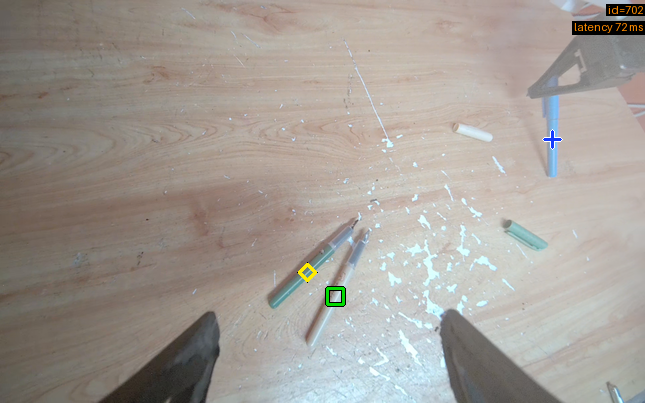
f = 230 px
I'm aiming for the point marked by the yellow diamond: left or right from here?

left

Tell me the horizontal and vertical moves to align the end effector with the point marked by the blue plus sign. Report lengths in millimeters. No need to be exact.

right by 338 millimetres and up by 3 millimetres

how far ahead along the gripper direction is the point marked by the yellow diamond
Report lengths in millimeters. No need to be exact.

approximately 113 millimetres

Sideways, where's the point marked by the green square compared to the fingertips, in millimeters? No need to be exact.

right by 10 millimetres

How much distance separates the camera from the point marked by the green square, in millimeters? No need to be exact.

approximately 231 millimetres

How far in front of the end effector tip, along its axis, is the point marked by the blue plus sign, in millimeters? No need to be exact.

approximately 269 millimetres

